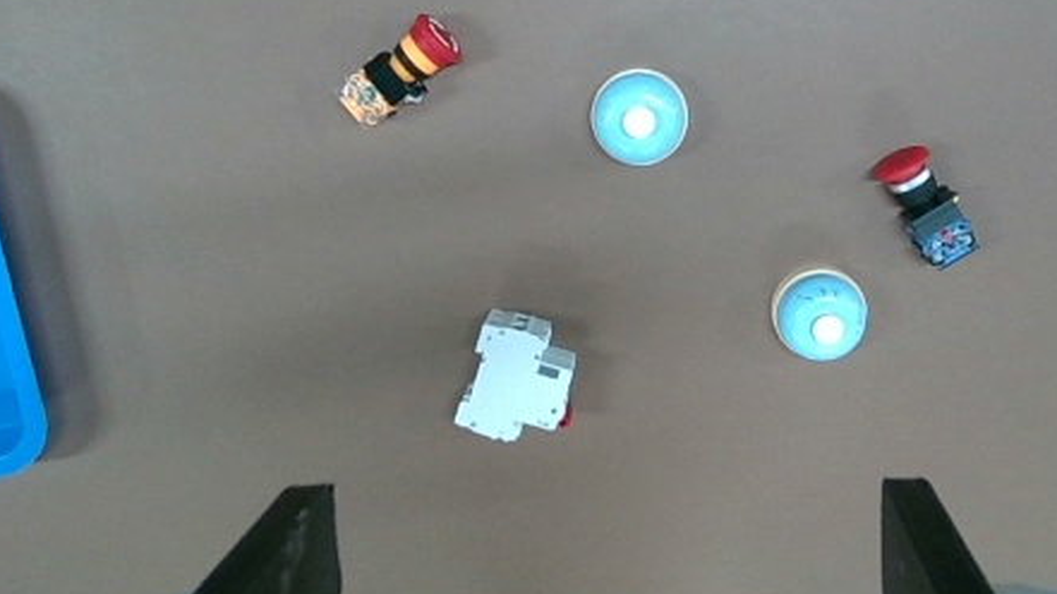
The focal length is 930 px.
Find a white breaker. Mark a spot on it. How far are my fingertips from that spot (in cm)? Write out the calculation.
Where the fingertips would meet: at (608, 499), depth ≈ 16.4 cm
White breaker: at (516, 391), depth ≈ 61.0 cm
Ahead = object depth − fingertip depth = 61.0 − 16.4 = 44.6 cm
Right of the fingertips ≈ -9.0 cm
Down from the fingertips ≈ 9.1 cm
Distance = √(ahead² + right² + down²) = √(44.6² + (-9.0)² + 9.1²) = 46.4 cm
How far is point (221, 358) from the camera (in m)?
0.64
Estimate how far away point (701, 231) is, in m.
0.63
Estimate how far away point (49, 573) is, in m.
0.66
